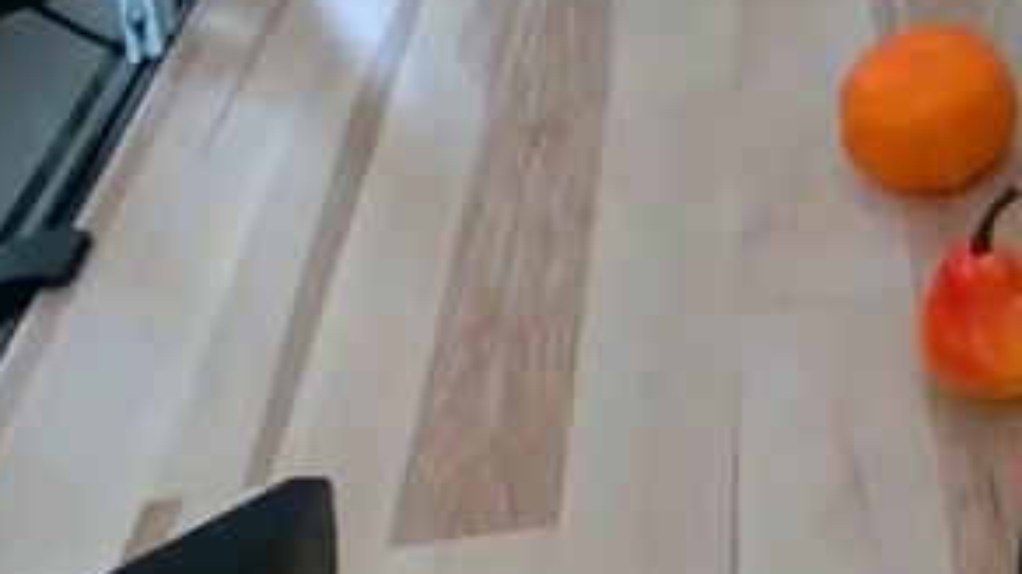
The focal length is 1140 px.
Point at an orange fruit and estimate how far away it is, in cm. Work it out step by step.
Location: (929, 96)
Endpoints: (841, 108), (1016, 108)
Size in pixels = 1016 - 841 = 175 px
True size ≈ 4.2 cm
Depth = focal length * true size / size in pixels = 1140 * 4.2 / 175 = 27.4 cm
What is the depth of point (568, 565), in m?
0.26
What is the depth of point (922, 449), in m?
0.24
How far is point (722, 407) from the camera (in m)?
0.27
